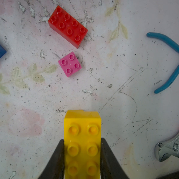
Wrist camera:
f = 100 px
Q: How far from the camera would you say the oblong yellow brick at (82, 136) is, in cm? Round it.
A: About 8 centimetres.
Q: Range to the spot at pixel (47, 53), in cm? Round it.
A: About 18 centimetres.
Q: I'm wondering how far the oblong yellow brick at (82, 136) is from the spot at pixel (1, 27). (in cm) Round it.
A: About 22 centimetres.
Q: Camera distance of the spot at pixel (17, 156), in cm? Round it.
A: About 19 centimetres.
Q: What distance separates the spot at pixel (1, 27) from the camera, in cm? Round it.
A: About 16 centimetres.
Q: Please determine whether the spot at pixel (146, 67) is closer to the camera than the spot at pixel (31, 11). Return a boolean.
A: False
